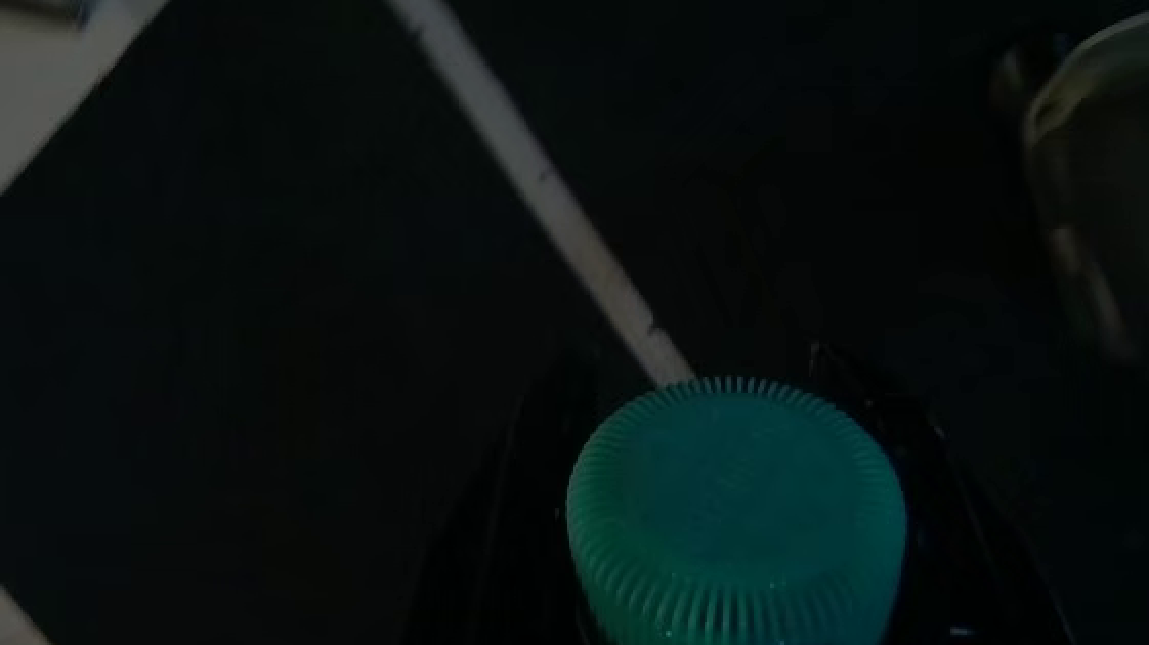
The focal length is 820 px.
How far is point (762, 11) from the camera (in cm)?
36.2
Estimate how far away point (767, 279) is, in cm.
39.1
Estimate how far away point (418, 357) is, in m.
0.441
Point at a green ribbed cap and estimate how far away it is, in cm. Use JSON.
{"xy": [740, 510], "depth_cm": 6.8}
